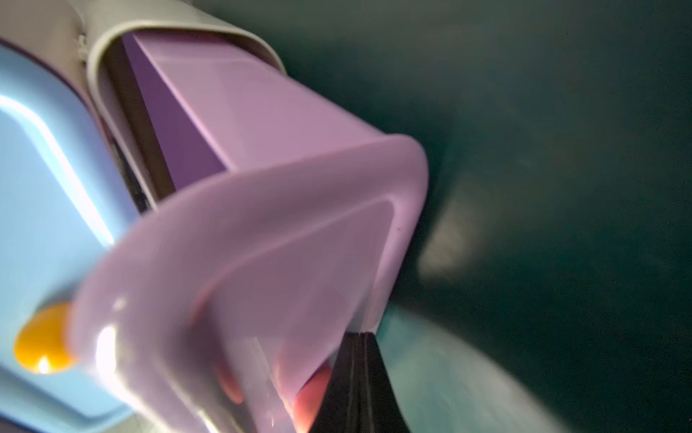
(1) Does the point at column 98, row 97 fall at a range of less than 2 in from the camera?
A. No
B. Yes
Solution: A. No
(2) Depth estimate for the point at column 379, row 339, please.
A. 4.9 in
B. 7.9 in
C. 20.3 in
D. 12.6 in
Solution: A. 4.9 in
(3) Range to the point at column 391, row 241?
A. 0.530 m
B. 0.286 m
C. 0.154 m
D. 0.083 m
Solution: D. 0.083 m
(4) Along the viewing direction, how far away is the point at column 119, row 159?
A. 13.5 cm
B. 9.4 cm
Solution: B. 9.4 cm
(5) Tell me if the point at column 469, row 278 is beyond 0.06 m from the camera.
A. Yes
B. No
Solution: A. Yes
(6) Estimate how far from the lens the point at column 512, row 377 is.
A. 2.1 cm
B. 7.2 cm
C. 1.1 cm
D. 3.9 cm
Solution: B. 7.2 cm
